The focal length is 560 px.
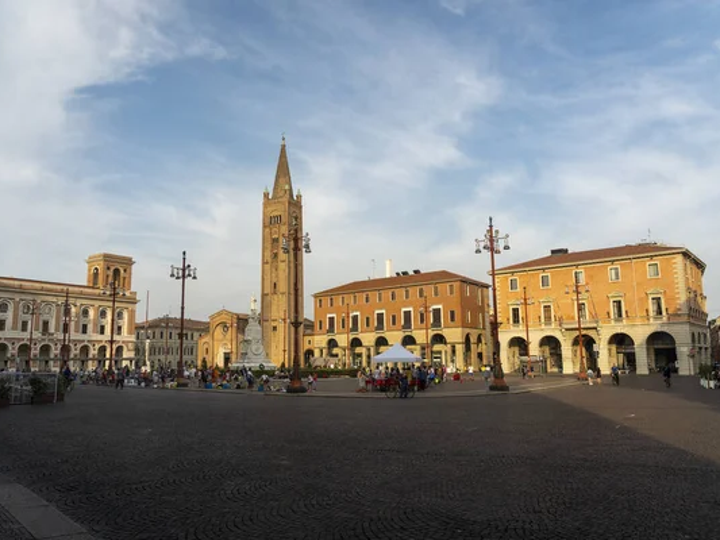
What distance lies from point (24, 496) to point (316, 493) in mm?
3640

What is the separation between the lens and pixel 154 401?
2479cm

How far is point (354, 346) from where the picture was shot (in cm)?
7762

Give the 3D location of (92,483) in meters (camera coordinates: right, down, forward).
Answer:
(-3.76, 3.01, 7.80)

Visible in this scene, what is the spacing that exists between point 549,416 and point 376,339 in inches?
2318

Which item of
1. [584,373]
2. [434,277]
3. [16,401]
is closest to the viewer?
[16,401]

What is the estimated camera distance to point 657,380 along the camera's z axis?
143ft

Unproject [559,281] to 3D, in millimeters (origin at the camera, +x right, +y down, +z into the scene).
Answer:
(21446, 1252, 60525)

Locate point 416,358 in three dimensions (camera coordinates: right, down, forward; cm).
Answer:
(335, 524, 3316)

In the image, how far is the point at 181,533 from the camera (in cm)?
558

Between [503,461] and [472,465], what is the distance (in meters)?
0.67

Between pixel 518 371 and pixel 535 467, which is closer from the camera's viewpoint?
pixel 535 467

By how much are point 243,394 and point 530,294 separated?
40.7 metres

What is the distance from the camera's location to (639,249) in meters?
58.0

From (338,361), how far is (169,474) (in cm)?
6879

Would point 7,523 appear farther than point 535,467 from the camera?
No

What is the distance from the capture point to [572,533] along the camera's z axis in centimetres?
549

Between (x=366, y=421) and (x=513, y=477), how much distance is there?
8306 mm

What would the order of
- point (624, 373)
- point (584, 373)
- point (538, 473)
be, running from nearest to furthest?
point (538, 473) → point (584, 373) → point (624, 373)

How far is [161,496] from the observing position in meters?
7.09

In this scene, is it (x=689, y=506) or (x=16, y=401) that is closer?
(x=689, y=506)

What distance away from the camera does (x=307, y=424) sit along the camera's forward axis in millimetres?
15202

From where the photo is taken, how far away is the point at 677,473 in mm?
8272
